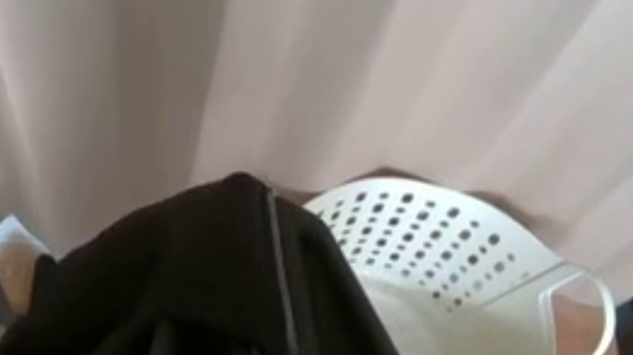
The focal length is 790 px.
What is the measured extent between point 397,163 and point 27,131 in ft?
1.680

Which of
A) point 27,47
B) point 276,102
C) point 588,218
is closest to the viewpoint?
point 27,47

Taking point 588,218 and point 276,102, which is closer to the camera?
point 276,102

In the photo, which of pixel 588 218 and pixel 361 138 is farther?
pixel 588 218

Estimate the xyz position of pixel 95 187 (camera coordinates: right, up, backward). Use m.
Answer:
(-0.337, -0.014, -1.181)

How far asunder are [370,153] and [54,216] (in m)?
0.479

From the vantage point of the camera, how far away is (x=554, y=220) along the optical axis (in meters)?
1.216

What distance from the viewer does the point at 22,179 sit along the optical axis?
107.3 cm

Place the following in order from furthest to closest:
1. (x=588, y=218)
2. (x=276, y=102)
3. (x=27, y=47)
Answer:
(x=588, y=218)
(x=276, y=102)
(x=27, y=47)

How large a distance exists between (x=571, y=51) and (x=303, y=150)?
347 mm

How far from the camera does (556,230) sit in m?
1.236

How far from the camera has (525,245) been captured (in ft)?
3.875

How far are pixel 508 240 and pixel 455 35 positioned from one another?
43.1 cm

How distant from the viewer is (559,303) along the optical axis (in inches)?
44.57

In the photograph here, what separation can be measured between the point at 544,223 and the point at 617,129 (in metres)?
0.251

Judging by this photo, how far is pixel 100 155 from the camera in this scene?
1.118m

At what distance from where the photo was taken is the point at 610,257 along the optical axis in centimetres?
131.9

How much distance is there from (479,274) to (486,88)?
0.403 metres

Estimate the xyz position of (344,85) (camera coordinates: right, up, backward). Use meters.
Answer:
(0.028, 0.101, -0.921)

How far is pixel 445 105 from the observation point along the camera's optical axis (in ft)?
3.302

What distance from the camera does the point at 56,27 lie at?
2.806ft

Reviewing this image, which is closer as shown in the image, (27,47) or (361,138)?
(27,47)

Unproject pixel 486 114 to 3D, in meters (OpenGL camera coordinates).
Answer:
(0.200, 0.073, -1.008)
